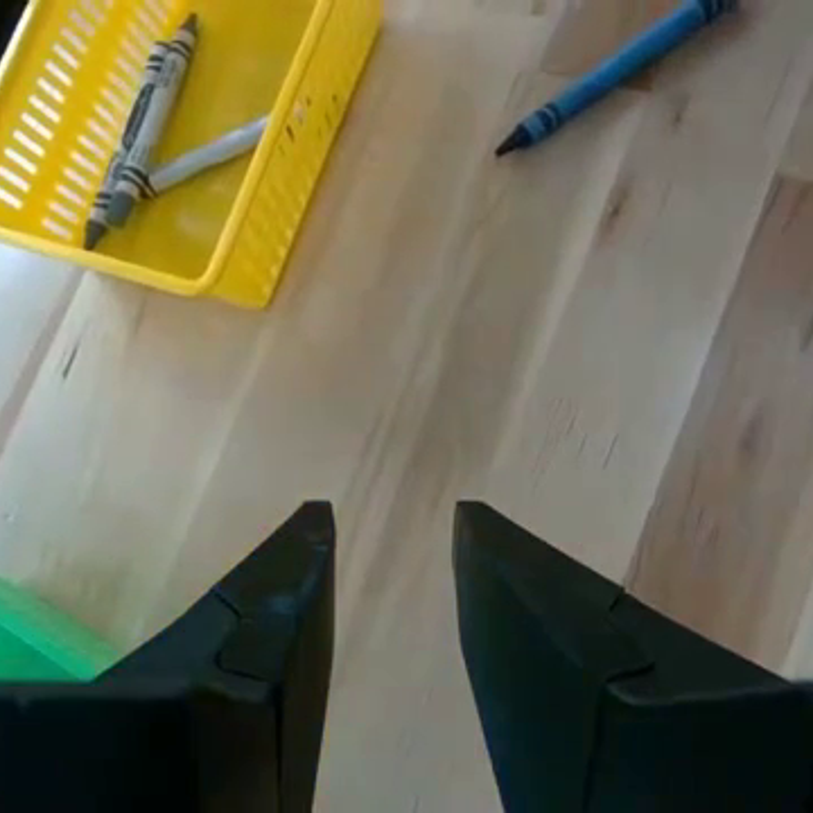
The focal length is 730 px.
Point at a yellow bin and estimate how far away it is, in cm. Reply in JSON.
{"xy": [308, 64], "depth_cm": 21.6}
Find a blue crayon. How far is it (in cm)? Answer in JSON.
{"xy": [588, 93], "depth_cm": 23.9}
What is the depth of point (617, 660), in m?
0.062
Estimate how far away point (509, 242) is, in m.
0.242
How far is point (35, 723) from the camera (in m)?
0.034
